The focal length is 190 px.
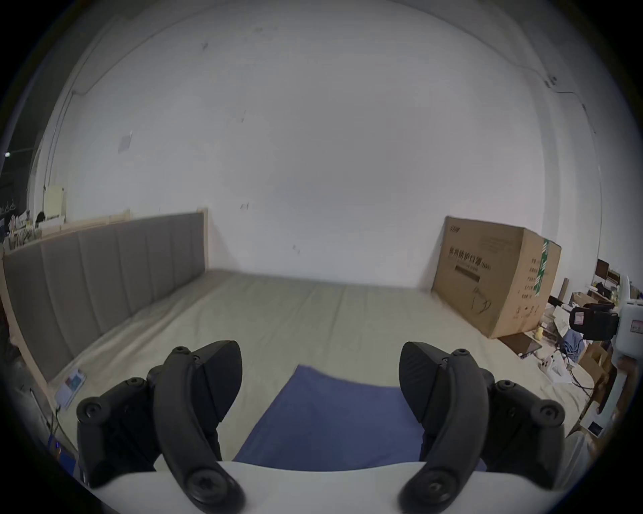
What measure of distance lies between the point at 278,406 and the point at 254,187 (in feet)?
3.436

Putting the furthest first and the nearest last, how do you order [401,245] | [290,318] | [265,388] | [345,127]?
[401,245] > [345,127] > [290,318] > [265,388]

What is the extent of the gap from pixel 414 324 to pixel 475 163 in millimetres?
1180

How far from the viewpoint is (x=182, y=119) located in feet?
2.838

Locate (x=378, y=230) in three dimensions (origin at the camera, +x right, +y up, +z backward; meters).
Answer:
(0.330, 0.161, -1.076)

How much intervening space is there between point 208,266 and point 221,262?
0.358ft

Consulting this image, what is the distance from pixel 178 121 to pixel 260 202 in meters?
0.954

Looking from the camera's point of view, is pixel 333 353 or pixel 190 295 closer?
pixel 333 353

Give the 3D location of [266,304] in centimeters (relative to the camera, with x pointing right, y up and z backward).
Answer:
(-23.7, -19.9, -77.2)

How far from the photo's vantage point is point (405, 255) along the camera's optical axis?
111.3 cm

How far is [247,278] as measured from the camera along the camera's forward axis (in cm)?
102.3

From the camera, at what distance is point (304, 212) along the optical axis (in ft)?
3.459

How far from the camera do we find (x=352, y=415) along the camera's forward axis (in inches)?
12.59

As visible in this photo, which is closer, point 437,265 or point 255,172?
point 255,172

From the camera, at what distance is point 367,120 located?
0.907 metres

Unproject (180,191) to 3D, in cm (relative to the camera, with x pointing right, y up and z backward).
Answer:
(-94.8, 44.6, -100.3)

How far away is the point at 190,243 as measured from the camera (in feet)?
2.895

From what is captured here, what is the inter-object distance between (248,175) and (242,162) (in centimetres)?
9.5

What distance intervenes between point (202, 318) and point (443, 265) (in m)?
1.313

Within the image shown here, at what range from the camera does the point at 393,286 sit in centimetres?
114.1

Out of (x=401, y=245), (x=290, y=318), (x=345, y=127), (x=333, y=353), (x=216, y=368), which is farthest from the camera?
(x=401, y=245)

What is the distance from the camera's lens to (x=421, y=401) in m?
0.066

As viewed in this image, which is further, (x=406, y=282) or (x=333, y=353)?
(x=406, y=282)
